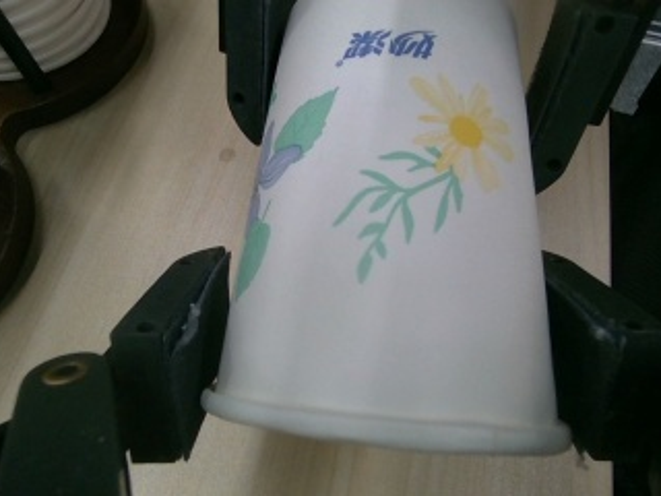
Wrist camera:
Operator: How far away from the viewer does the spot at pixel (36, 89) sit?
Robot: approximately 16.3 cm
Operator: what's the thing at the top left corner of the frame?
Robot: It's a white, ribbed round object sitting on or in something dark brown, only partly in view.
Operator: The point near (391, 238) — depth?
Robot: approximately 5.9 cm
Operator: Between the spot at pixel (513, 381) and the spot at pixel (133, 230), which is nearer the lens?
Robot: the spot at pixel (513, 381)
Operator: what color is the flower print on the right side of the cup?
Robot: yellow, with green leaves
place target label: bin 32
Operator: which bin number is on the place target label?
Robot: bin 32
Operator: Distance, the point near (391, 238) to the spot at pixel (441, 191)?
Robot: approximately 1.0 cm
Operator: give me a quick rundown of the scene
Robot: A white paper cup with a floral print is sitting upside down between dark gripper fingers, over a light wood-look surface. A dark brown curved object with a white ribbed item is partly visible at the left, and the right edge is mostly dark.
